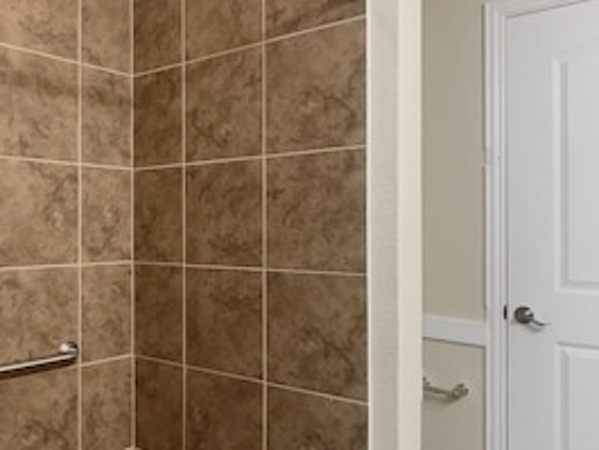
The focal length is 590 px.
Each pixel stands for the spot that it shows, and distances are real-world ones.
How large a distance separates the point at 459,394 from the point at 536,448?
29 centimetres

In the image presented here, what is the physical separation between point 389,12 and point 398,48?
93 mm

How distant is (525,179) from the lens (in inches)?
84.5

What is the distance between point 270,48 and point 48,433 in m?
1.26

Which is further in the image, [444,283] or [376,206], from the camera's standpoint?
[444,283]

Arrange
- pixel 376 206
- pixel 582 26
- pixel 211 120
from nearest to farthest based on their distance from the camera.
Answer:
pixel 376 206 → pixel 211 120 → pixel 582 26

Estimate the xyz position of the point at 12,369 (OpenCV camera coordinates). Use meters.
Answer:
(-0.78, 0.39, 1.50)

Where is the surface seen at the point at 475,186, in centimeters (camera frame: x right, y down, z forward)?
(62, -13, 224)

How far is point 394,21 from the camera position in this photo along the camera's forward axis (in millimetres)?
1427

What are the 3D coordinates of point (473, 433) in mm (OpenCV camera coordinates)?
(617, 763, 2226)

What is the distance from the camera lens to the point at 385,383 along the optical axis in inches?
55.9

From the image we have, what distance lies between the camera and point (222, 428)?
1.67 meters

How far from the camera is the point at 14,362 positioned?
60.5 inches

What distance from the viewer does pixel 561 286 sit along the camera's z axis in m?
2.10

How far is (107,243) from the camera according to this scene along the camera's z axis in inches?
71.9

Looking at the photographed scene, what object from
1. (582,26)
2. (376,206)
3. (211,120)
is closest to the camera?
(376,206)

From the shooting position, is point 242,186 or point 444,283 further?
point 444,283

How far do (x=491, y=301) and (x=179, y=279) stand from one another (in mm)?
1123

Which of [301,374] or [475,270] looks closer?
[301,374]

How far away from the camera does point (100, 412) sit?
179 cm

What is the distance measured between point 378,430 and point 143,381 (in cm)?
82

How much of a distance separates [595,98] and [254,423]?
1483mm

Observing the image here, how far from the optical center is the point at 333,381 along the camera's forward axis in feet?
4.89
